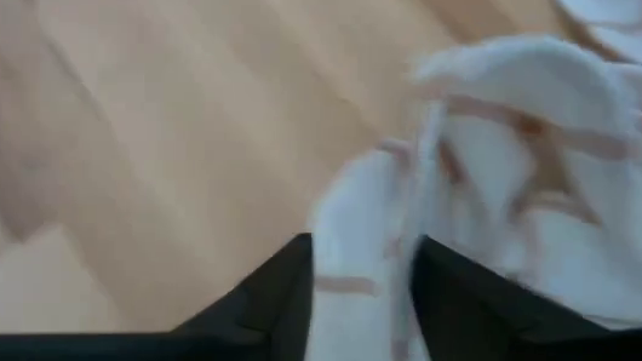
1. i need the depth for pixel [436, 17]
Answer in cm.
19.0 cm
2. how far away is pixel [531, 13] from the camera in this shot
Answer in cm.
19.1 cm
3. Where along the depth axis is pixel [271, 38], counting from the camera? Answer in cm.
18.6 cm
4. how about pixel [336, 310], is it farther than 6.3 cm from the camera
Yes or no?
Yes
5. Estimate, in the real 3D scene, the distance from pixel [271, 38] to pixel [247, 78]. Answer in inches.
0.9 in
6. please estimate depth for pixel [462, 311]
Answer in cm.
7.2 cm
